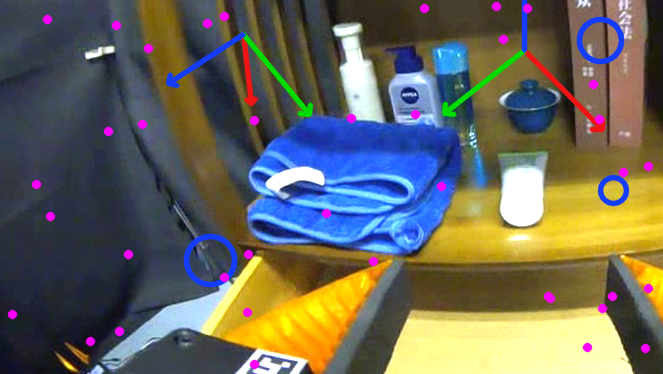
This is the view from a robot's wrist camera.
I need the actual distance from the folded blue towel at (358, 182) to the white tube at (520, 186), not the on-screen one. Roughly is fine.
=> They're about 6 in apart.
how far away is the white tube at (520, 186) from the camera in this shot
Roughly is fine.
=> Depth: 13 in.
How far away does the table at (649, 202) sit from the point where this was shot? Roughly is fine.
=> It's roughly 11 in from the lens.
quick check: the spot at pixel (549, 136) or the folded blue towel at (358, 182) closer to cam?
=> Going with the folded blue towel at (358, 182).
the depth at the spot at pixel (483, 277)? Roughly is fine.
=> The camera is 17 in from the spot at pixel (483, 277).
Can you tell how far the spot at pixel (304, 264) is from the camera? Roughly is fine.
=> About 19 in from the camera.
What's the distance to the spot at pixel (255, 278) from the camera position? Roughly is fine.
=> Roughly 16 in.
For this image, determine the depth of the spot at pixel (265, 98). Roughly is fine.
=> Depth: 18 in.
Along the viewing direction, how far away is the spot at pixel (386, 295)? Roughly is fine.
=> Roughly 5 in.
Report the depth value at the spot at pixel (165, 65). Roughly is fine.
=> Roughly 13 in from the viewpoint.
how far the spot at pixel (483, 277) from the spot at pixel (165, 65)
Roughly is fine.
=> roughly 15 in
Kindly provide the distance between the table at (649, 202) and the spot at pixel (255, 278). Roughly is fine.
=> Approximately 15 in.
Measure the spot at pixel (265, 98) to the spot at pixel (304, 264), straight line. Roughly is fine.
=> Roughly 9 in.
